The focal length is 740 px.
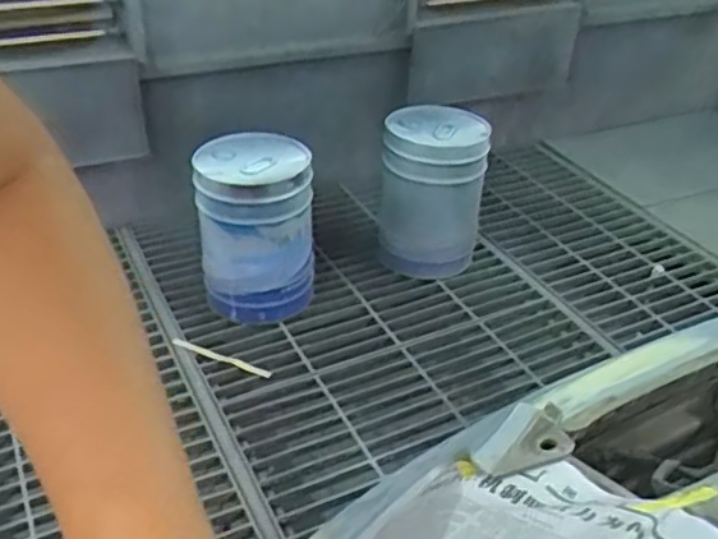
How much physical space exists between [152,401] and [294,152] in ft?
4.455

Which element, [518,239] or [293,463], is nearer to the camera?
[293,463]

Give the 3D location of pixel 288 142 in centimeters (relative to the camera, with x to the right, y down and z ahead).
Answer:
(-16.2, -29.1, 168.6)

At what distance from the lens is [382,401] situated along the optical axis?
5.301 ft

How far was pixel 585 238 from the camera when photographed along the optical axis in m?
2.169

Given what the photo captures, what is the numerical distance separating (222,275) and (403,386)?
479 millimetres

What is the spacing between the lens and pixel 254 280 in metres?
1.627

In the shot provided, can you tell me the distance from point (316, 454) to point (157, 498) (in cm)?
119.2

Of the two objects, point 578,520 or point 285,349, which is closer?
point 578,520

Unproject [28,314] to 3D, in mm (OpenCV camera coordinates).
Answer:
(-153, 21, 341)

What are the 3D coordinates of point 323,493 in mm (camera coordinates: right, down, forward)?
(-68, 435, 1429)

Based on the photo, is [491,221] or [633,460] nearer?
[633,460]

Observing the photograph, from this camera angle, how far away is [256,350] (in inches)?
65.45

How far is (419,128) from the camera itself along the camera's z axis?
1793mm

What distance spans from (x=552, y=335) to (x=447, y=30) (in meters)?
0.956

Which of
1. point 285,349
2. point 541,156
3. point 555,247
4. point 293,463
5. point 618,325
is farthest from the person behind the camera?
point 541,156

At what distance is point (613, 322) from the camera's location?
6.206 ft

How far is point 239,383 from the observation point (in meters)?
1.597

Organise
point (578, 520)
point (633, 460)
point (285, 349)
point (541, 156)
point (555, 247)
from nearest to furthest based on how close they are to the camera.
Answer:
point (578, 520)
point (633, 460)
point (285, 349)
point (555, 247)
point (541, 156)

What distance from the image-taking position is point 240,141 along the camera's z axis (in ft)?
5.431

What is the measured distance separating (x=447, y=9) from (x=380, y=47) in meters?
0.294

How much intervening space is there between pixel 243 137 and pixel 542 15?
1478 mm

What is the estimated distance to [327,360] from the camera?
169.2 cm
